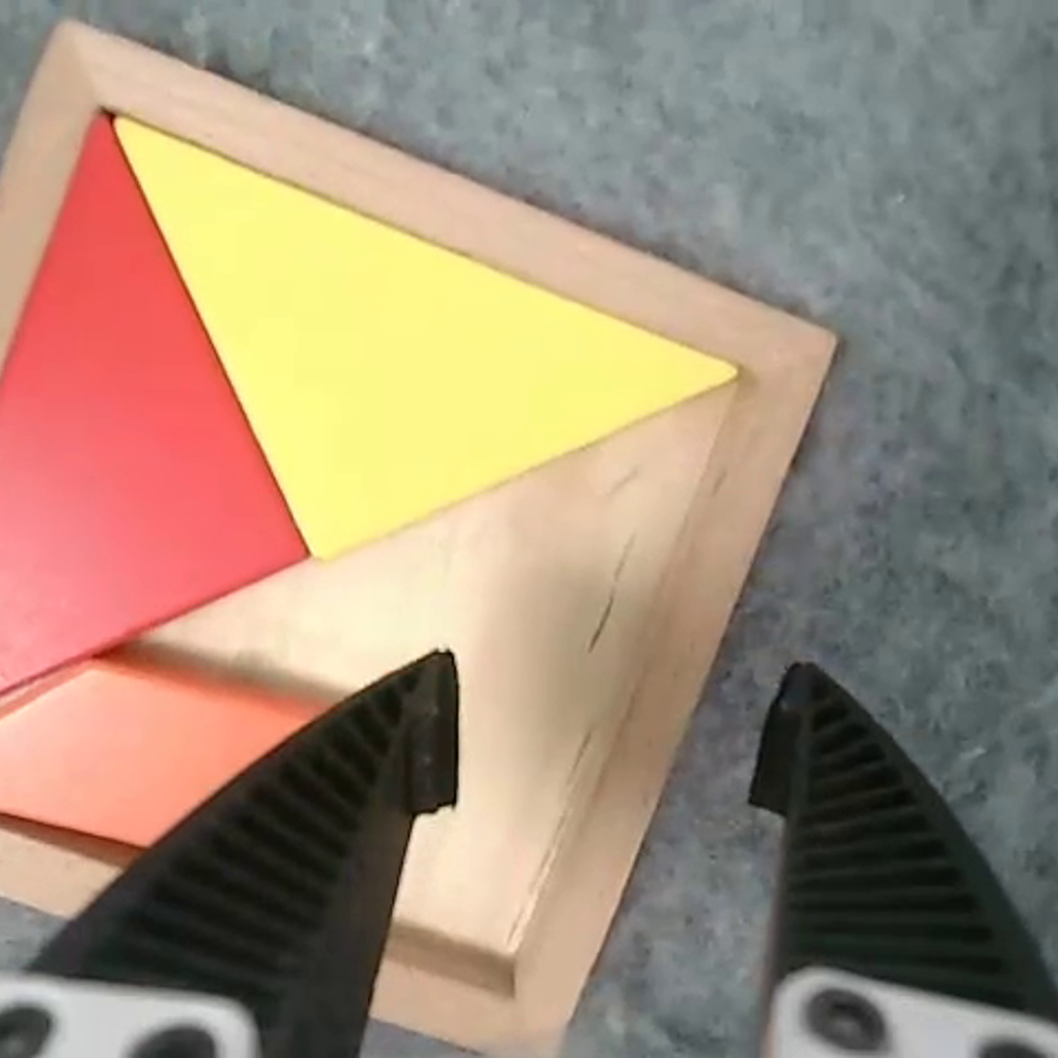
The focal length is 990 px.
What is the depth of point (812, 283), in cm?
16.2
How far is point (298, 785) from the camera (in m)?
0.102
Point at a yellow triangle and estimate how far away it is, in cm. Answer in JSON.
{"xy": [375, 375], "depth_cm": 15.1}
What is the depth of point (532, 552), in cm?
15.8
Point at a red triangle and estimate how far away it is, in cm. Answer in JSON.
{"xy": [89, 488], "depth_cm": 14.8}
